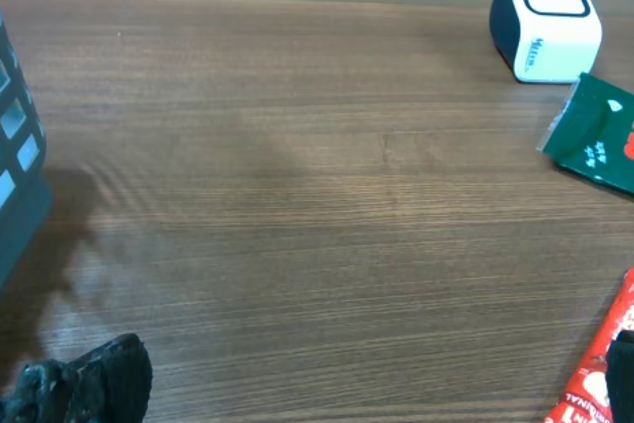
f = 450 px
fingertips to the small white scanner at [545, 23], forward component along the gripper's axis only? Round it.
39 centimeters or so.
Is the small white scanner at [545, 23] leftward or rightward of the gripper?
From what I can see, right.
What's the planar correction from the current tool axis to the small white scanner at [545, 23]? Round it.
Shift 16 centimeters to the right and 4 centimeters up.
